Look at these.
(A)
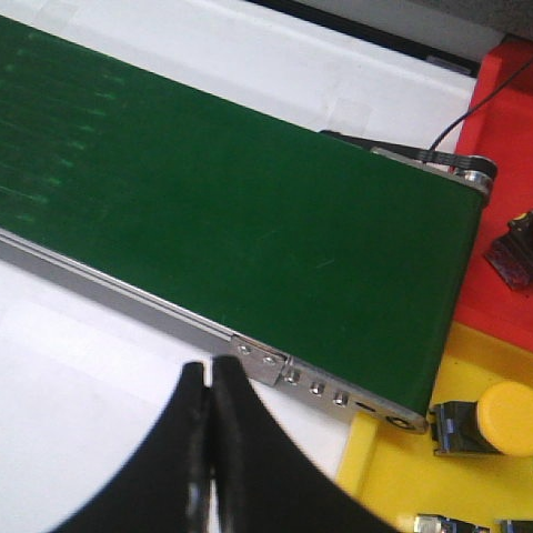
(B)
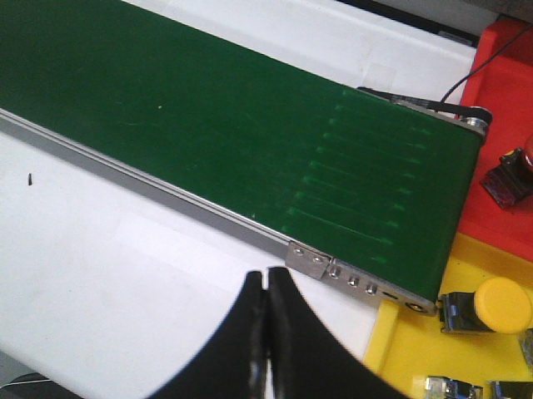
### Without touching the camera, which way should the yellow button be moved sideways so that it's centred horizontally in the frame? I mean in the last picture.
Left

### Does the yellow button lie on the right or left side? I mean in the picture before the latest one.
Right

